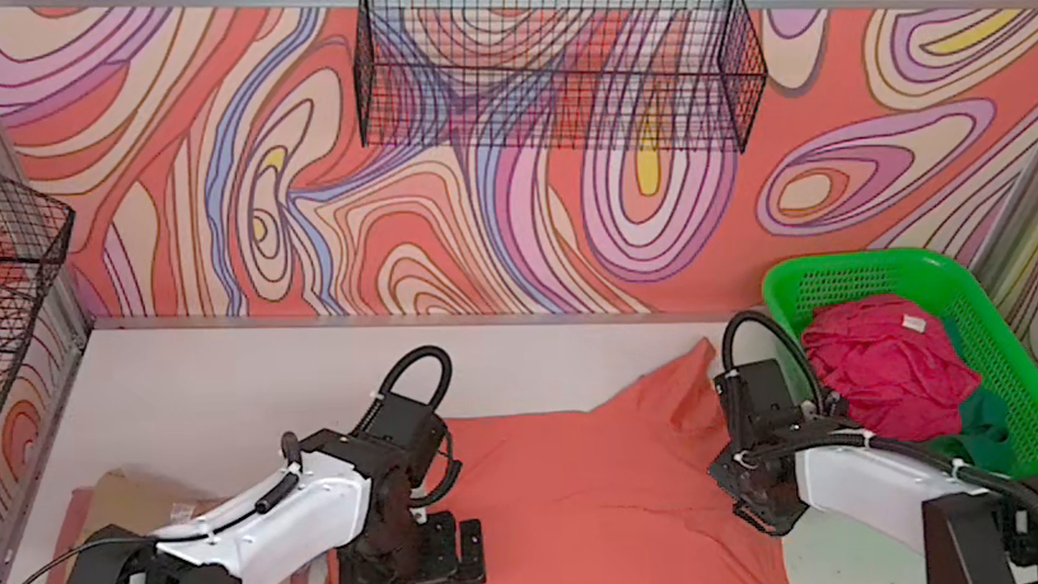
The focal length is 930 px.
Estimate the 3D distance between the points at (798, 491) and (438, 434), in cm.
30.6
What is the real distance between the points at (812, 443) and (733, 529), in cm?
30.2
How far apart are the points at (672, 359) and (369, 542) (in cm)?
57.5
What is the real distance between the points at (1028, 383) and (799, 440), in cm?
48.0
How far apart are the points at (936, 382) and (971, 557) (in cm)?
61.5
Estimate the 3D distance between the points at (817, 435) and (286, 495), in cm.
42.7
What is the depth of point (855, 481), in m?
0.689
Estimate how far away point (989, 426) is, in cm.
106.8
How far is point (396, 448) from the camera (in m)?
0.774
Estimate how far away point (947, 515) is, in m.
0.558
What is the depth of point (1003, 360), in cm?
109.9
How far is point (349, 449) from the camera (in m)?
0.706
